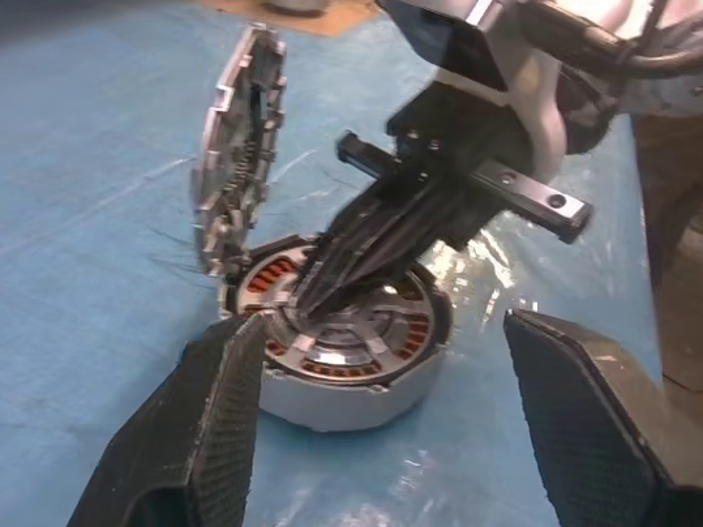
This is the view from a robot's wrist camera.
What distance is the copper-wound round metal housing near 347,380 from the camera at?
roughly 0.179 m
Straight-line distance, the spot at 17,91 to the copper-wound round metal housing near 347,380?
roughly 0.380 m
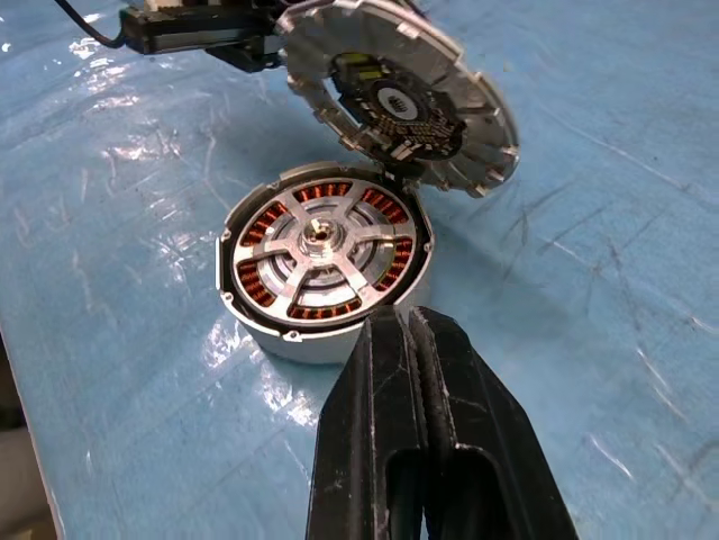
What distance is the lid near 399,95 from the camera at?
roughly 0.153 m
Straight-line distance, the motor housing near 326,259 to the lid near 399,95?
roughly 0.067 m
